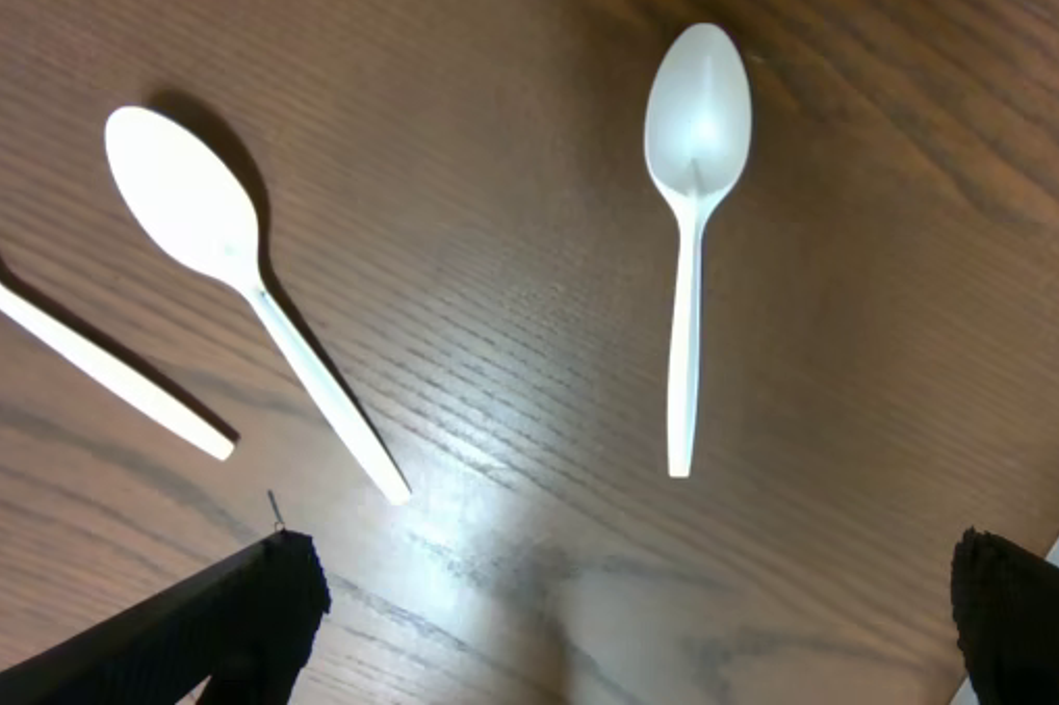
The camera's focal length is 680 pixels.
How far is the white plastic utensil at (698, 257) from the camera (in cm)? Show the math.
Actual span ≈ 13.2 cm
Edge pixels: (698, 25), (698, 387)
Apparent span = 387 - 25 = 362 px
Depth = focal length * actual span / apparent span = 680 * 13.2 / 362 = 24.8 cm
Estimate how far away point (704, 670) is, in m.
0.294
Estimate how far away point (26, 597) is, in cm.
27.3
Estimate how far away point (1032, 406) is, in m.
0.277
